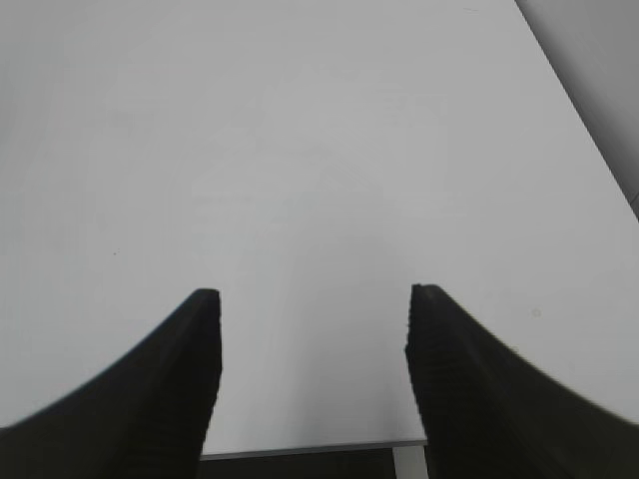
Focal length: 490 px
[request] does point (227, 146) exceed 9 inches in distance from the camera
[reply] yes
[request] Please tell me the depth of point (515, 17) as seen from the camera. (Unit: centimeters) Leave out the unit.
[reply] 64.8
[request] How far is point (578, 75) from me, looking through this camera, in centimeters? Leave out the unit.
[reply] 57.8
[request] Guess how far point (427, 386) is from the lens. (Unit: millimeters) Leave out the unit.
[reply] 106
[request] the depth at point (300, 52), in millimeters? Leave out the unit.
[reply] 594
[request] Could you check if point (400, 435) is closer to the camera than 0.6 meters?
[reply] yes
